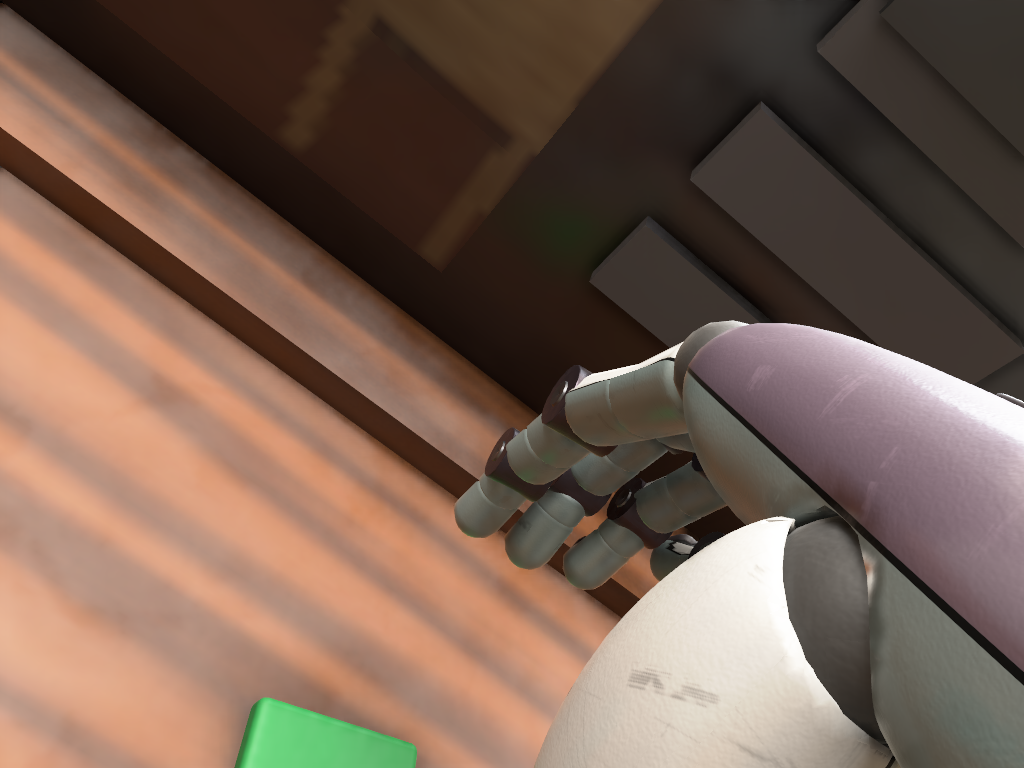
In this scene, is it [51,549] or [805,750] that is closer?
[805,750]

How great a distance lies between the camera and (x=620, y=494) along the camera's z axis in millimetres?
221

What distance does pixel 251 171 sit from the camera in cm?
36.6

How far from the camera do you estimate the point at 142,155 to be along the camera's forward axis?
13.72 inches

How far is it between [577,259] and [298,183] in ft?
0.422

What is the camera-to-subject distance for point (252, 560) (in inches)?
11.44

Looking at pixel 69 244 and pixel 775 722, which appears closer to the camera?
pixel 775 722

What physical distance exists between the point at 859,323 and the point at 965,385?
248mm

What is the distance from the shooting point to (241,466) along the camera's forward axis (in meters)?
0.310

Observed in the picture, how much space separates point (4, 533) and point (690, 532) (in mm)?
306

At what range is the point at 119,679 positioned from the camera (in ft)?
0.798

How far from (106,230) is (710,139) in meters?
0.240

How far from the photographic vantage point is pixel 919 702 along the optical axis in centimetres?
6.6

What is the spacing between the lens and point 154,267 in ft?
1.093

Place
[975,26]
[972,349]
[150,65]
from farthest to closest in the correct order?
[150,65], [972,349], [975,26]

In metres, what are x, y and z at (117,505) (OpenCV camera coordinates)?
(-0.132, 0.041, 0.273)

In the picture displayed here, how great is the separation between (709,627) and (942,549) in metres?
0.023

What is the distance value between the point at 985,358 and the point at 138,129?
0.363 m

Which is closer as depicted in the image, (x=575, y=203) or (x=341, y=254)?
(x=575, y=203)

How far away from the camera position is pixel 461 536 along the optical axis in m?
0.355

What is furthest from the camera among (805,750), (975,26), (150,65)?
(150,65)

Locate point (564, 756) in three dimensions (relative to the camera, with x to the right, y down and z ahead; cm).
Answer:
(0.6, 4.1, 9.0)

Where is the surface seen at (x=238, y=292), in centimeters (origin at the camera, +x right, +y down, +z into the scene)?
(-11.2, -3.8, 33.6)
